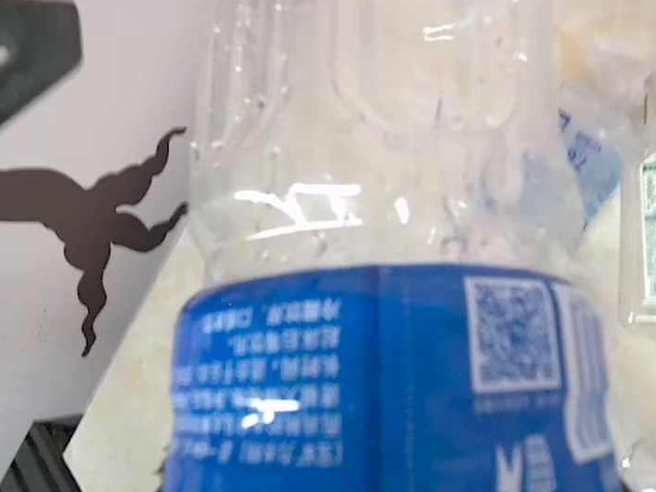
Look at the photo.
As far as I can tell, the spot at pixel (32, 277) is 0.663 m from the camera.
As far as I can tell, the spot at pixel (216, 475) is 0.070 m from the camera.
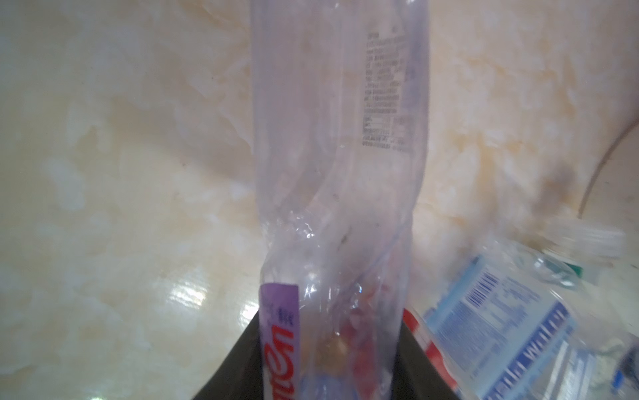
As far as I can tell, the spot at pixel (437, 284) is 0.185 m from the camera.
As far as I can tell, the spot at pixel (84, 232) is 0.121 m from the camera.
